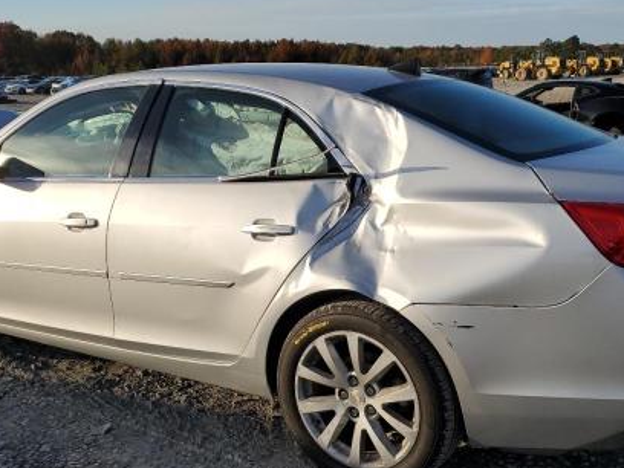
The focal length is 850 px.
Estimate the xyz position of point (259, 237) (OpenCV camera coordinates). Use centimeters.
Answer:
(-21, 2, 332)

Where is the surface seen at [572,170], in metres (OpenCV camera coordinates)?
(0.88, -0.21, 2.90)

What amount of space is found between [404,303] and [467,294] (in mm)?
224

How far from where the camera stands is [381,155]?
320 centimetres

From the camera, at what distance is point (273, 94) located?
11.7ft

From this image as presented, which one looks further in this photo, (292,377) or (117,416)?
(117,416)

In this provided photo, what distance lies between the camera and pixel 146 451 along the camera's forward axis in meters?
3.60

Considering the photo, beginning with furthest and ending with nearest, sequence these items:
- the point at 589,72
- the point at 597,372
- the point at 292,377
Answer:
the point at 589,72 → the point at 292,377 → the point at 597,372

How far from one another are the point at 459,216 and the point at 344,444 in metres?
1.02

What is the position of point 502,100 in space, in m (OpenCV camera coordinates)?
(0.87, -0.61, 3.93)

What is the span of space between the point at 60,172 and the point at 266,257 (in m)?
1.38

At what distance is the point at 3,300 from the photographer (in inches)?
171

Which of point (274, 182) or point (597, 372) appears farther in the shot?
point (274, 182)

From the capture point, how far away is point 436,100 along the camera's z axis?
356 centimetres

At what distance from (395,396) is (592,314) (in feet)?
2.52

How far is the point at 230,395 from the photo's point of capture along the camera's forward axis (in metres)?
4.21

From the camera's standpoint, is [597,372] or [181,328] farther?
[181,328]

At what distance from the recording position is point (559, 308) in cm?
277

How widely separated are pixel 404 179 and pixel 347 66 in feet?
3.50

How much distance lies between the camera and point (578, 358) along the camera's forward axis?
278 cm

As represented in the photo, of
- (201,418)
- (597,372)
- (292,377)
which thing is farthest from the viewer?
(201,418)

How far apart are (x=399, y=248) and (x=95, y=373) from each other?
7.26 ft

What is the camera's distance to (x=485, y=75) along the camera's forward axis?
15.7 meters
